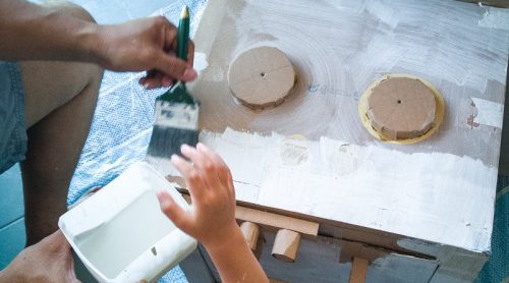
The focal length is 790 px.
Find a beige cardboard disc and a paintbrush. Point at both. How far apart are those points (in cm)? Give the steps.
Beige cardboard disc: at (401, 109), depth ≈ 105.5 cm
Paintbrush: at (175, 108), depth ≈ 110.4 cm
Offset across the image ≈ 30.7 cm
Depth offset = 110.4 − 105.5 = 4.9 cm
Distance = √(offset across the image² + depth offset²) = √(30.7² + 4.9²) = 31.1 cm
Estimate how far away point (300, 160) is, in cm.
105.6
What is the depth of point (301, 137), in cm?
107.0
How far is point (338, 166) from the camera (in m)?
1.046
